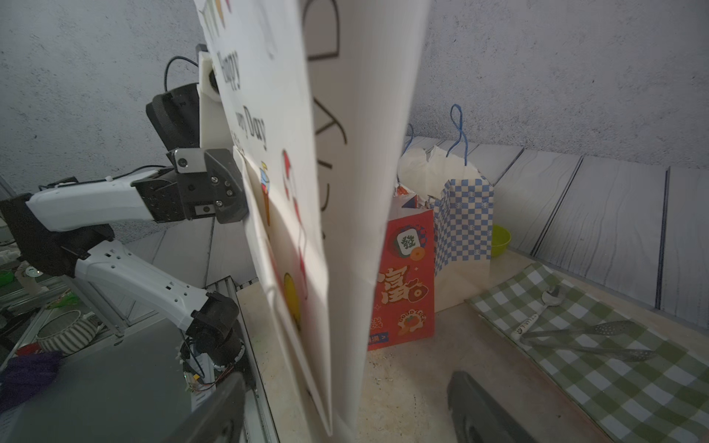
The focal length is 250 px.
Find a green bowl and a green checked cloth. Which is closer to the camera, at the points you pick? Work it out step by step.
Green bowl: at (500, 239), depth ≈ 65.9 cm
Green checked cloth: at (616, 342), depth ≈ 41.5 cm
Depths: 41.5 < 65.9
Answer: green checked cloth
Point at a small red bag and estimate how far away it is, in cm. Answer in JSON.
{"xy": [407, 276], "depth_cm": 43.9}
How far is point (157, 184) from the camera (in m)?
0.314
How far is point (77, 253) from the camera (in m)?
0.374
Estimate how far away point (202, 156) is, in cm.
23.5
